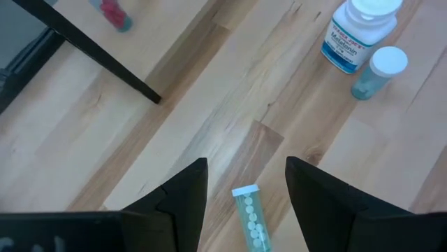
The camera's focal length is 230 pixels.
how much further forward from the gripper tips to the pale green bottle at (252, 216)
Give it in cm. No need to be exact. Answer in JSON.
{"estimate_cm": 8}
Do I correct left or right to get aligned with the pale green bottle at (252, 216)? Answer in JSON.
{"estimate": "right"}
